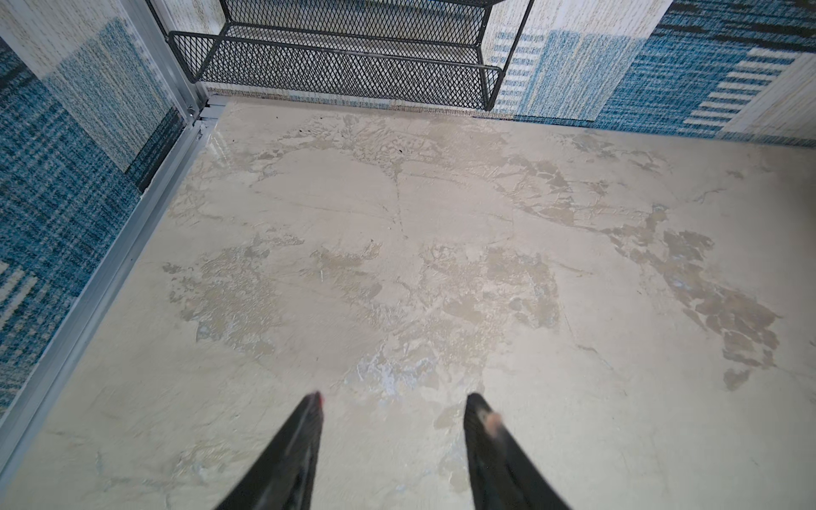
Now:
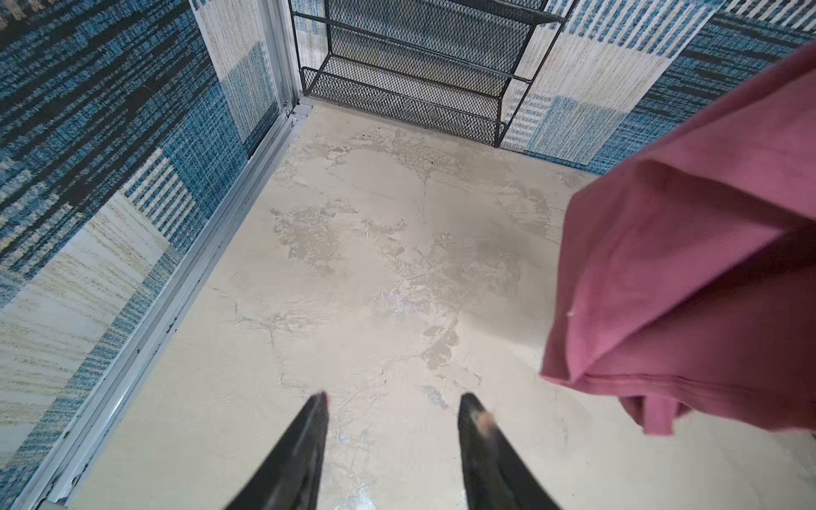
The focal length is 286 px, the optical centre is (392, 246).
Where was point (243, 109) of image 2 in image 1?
[111, 122]
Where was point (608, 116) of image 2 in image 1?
[620, 48]
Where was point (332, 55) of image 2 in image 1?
[232, 24]
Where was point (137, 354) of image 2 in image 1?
out of view
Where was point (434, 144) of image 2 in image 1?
[399, 126]
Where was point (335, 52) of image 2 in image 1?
[237, 19]
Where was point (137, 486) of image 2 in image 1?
out of view
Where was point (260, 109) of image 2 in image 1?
[147, 120]
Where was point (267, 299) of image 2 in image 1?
[159, 430]
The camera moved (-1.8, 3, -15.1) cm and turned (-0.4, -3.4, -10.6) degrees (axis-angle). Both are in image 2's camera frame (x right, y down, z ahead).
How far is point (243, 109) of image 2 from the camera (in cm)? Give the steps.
Same point in image 1: (111, 122)
Lens distortion: small, but non-square pixels can throw off triangulation
Depth by eye ≈ 50.6 cm
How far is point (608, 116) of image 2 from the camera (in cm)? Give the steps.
Same point in image 1: (620, 48)
Lens distortion: small, but non-square pixels can throw off triangulation
Depth by eye ≈ 51.2 cm
